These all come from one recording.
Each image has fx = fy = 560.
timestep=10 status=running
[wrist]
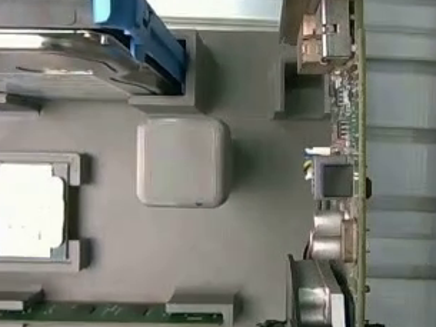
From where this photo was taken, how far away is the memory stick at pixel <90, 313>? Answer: approx. 0.314 m
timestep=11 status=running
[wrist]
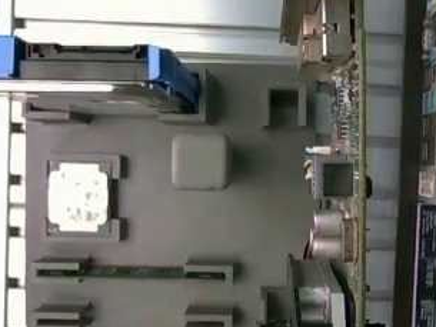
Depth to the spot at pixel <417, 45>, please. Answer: approx. 0.400 m
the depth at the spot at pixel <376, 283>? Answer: approx. 0.423 m
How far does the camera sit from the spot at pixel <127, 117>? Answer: approx. 0.438 m
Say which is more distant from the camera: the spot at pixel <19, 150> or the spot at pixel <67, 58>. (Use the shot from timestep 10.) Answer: the spot at pixel <19, 150>
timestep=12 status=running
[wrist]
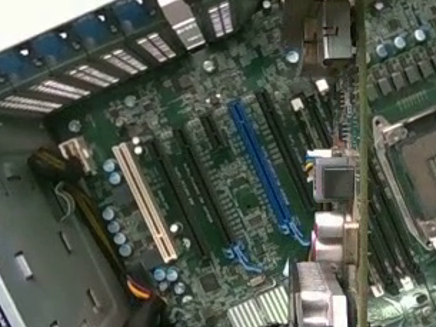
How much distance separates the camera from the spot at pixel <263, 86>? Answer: approx. 0.391 m
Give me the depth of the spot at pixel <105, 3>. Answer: approx. 0.245 m
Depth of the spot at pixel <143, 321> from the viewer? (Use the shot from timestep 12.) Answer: approx. 0.339 m
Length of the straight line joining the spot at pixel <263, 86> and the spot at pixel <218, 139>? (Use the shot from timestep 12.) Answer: approx. 0.049 m
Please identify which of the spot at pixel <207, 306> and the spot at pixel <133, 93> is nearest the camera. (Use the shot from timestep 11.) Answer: the spot at pixel <133, 93>
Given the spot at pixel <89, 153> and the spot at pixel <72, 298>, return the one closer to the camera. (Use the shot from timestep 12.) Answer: the spot at pixel <72, 298>
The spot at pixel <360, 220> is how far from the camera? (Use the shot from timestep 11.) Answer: approx. 0.134 m
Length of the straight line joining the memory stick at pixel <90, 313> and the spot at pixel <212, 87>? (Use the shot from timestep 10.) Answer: approx. 0.141 m
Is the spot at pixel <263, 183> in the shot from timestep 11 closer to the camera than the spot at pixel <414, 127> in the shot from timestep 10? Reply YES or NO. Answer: NO
